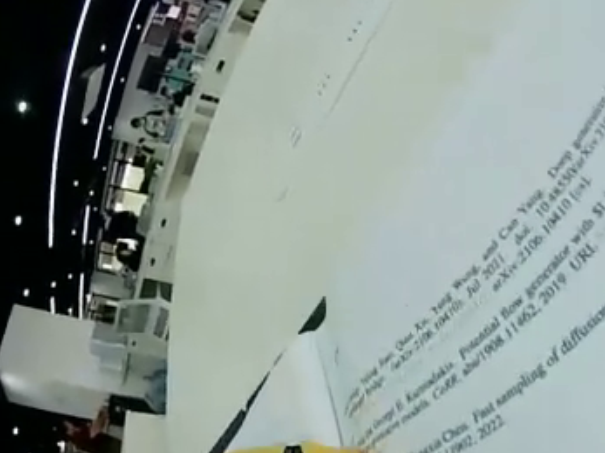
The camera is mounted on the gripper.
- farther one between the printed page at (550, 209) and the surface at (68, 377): the surface at (68, 377)
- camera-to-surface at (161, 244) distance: 2.5 meters
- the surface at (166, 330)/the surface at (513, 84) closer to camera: the surface at (513, 84)
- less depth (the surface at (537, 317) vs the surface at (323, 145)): the surface at (537, 317)
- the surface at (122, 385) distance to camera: 3.5 meters
